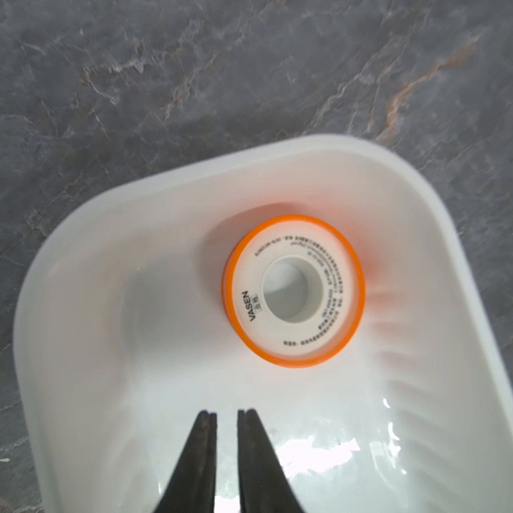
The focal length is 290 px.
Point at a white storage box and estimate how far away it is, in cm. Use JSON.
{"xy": [67, 249], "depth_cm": 10.2}
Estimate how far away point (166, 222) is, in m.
0.123
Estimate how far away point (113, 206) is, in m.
0.103
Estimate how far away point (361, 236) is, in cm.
14.5
